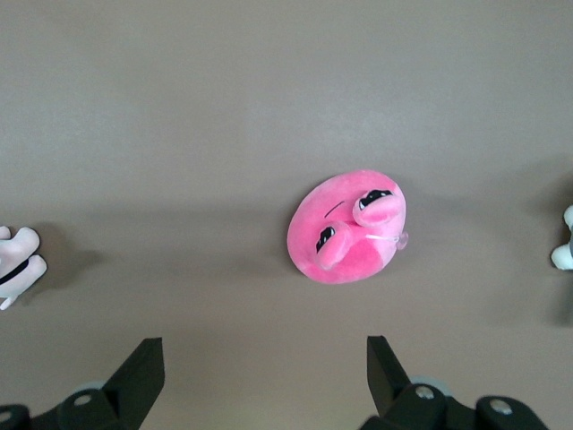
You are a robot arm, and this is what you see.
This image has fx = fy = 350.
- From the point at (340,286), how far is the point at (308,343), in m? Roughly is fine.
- Approximately 0.12 m.
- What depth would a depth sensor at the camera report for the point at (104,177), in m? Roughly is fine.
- Approximately 0.60 m.
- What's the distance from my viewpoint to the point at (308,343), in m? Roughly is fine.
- Approximately 0.63 m.
